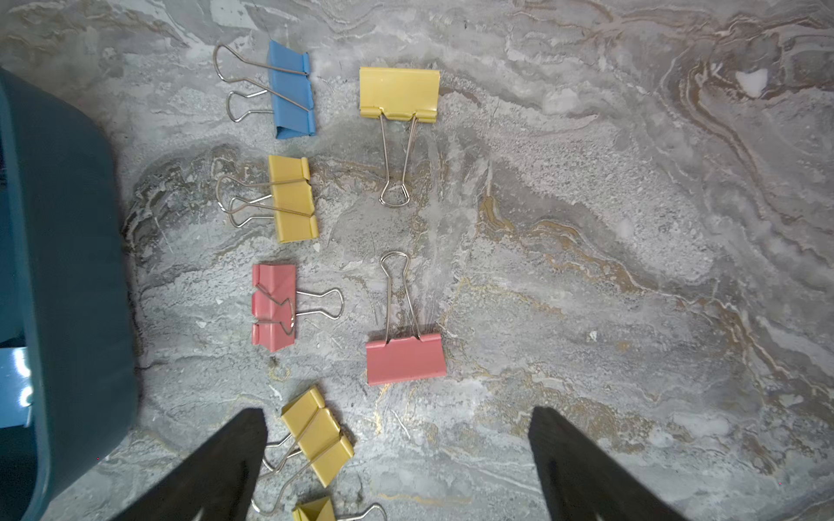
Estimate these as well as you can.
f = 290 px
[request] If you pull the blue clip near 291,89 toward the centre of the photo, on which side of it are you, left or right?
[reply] right
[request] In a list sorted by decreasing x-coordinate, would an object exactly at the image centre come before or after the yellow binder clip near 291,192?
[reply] before
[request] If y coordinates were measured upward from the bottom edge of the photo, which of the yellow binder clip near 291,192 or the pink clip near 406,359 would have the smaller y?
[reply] the pink clip
